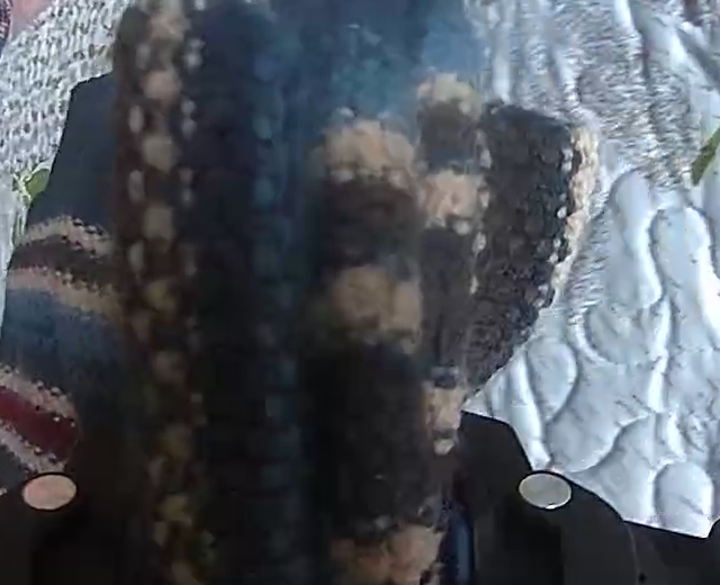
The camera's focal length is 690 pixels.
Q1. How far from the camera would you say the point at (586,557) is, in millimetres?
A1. 72 mm or so.

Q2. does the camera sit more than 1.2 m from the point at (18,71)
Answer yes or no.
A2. no

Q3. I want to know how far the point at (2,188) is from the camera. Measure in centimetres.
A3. Depth: 59.7 cm.

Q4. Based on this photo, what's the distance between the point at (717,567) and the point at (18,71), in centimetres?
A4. I'd say 68.4 cm.

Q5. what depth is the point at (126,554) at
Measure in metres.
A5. Roughly 0.076 m.

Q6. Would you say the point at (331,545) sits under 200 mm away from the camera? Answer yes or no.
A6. yes

